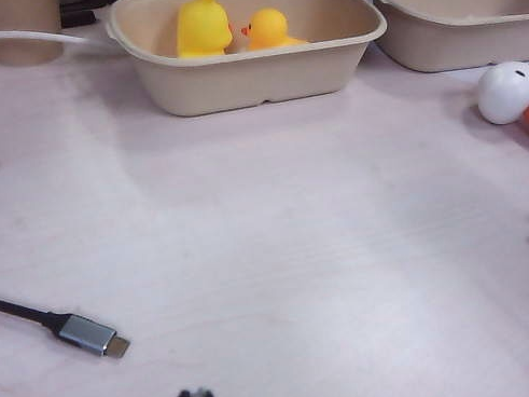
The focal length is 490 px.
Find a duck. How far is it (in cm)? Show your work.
Pixel: (205, 32)
Edge pixels: (178, 18), (227, 18)
Size in pixels = 227 − 178 = 49 px
Actual size ≈ 3.5 cm
Distance from the camera = focal length × actual size / size in pixels = 490 × 3.5 / 49 = 35.0 cm
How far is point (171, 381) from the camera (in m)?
0.195
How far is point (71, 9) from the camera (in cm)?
41.8
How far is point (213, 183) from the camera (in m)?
0.281
